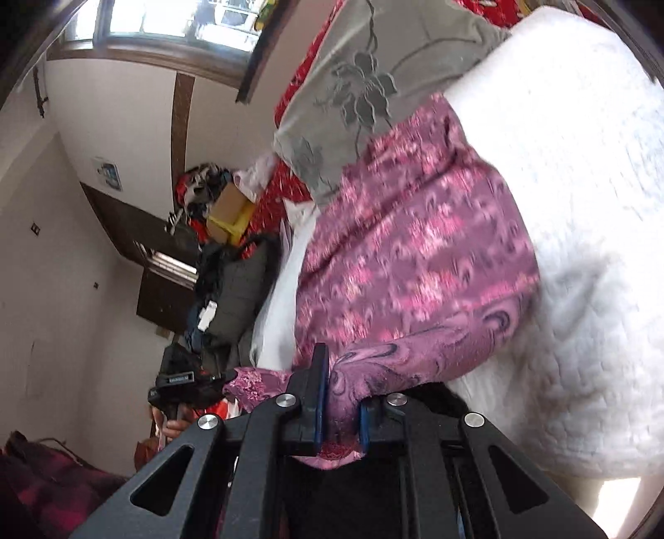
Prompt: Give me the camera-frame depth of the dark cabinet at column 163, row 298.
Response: 3120 millimeters

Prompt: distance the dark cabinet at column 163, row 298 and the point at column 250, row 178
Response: 3154 millimeters

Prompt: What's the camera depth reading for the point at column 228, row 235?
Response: 1180 millimeters

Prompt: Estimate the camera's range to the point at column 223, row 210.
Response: 1138 millimeters

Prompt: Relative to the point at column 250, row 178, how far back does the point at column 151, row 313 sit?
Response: 2100 millimeters

